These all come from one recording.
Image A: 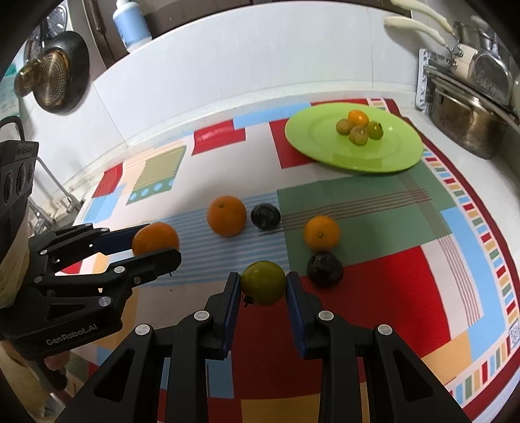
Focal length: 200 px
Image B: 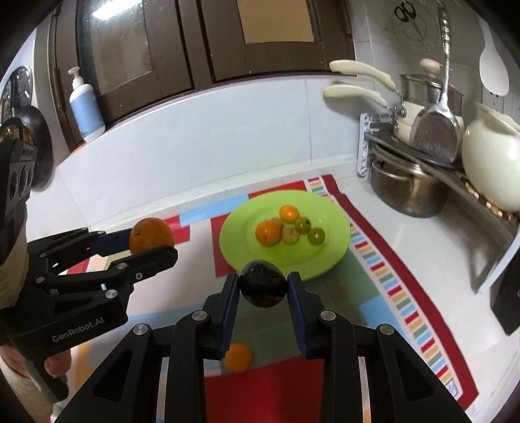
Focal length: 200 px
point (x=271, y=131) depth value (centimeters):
37.2
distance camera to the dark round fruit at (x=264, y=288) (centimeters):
10.9
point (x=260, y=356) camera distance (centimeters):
19.8
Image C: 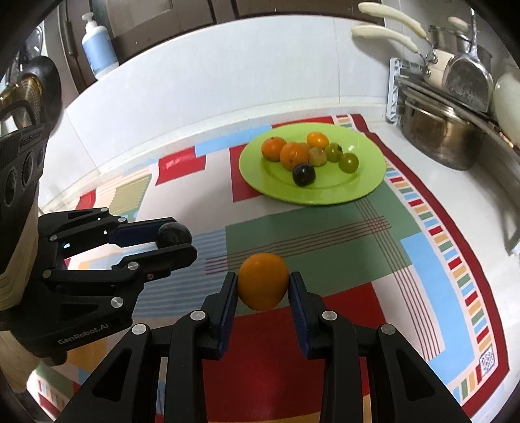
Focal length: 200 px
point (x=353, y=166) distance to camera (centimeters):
24.3
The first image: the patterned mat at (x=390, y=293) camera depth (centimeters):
13.5
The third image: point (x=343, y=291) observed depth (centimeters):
16.4
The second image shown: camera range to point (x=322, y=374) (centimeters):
16.9
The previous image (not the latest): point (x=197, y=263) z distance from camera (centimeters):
32.4
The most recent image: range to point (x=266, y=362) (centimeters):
13.5
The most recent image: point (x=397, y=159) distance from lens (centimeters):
27.2
